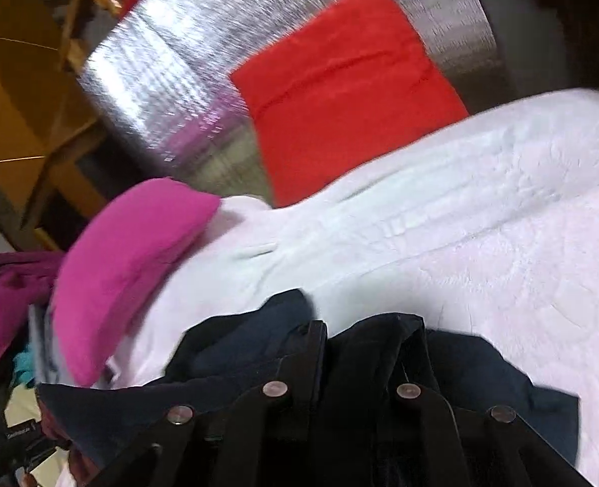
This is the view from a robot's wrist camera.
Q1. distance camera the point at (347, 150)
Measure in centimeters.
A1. About 49.8cm from the camera.

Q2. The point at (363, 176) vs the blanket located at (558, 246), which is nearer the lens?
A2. That would be the blanket located at (558, 246).

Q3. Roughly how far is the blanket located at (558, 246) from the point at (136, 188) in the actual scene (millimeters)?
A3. 617mm or so.

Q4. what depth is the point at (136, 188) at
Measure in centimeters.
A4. About 51.0cm from the camera.

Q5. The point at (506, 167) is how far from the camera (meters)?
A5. The camera is 0.282m from the point at (506, 167).

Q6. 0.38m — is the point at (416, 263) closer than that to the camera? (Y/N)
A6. Y.

